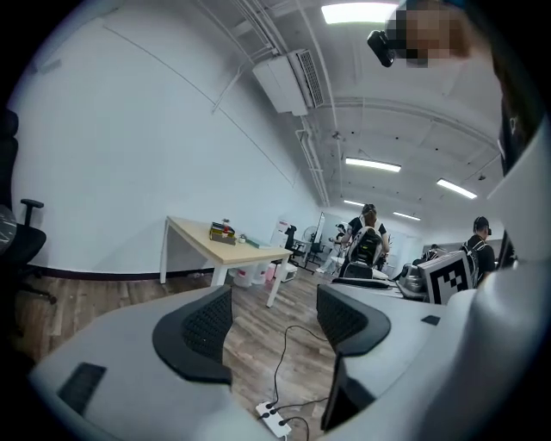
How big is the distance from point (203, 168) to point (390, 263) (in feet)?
23.126

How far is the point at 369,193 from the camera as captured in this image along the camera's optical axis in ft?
16.635

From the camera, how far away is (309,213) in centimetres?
540.0

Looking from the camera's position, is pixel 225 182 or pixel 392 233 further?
pixel 392 233

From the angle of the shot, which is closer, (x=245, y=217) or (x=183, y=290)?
(x=183, y=290)

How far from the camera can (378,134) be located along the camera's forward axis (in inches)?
88.24

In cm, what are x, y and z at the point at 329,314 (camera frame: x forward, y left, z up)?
(7.3, -3.6, -6.3)

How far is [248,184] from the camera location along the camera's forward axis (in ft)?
6.886

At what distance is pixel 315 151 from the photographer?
8.898ft

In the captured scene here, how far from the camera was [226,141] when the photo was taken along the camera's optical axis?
5.023ft

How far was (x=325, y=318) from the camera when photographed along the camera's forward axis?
7.6 cm

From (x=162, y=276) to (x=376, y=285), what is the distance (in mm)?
1782

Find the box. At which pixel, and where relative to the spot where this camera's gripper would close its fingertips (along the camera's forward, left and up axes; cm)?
(223, 232), offset (88.1, 42.8, -4.0)

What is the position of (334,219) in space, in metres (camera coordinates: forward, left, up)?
(5.681, -2.681, 0.093)

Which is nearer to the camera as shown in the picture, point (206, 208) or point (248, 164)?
point (206, 208)

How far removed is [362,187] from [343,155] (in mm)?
2424

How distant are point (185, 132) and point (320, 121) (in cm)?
299.7

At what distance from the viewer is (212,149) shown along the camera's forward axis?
1398mm
